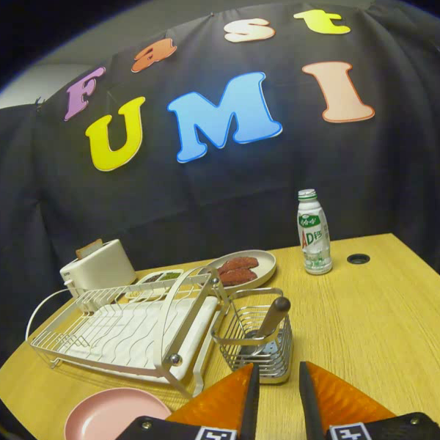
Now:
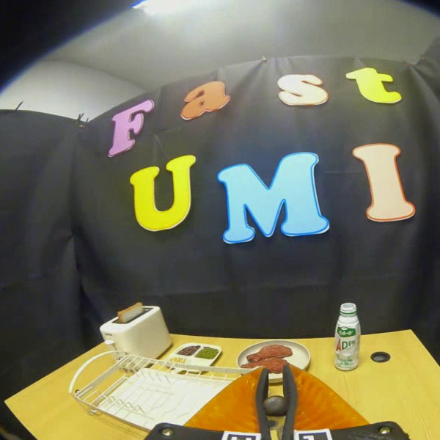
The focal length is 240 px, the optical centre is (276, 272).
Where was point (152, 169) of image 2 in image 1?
[105, 118]
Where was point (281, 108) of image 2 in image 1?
[228, 46]
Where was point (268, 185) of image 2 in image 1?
[216, 104]
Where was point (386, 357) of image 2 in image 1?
[366, 259]
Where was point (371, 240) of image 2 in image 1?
[331, 141]
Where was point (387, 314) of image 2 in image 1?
[361, 220]
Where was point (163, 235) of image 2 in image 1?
[119, 173]
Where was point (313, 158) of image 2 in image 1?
[261, 75]
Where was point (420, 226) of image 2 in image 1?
[383, 128]
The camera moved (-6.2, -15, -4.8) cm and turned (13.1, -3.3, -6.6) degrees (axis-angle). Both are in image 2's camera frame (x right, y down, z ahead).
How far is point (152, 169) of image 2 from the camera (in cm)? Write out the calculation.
Match in image 1: (105, 118)
Lens distortion: too large to triangulate
Depth ≈ 77.0 cm
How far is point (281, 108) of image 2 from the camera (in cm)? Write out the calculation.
Match in image 1: (228, 46)
Lens distortion: too large to triangulate
Depth ≈ 66.4 cm
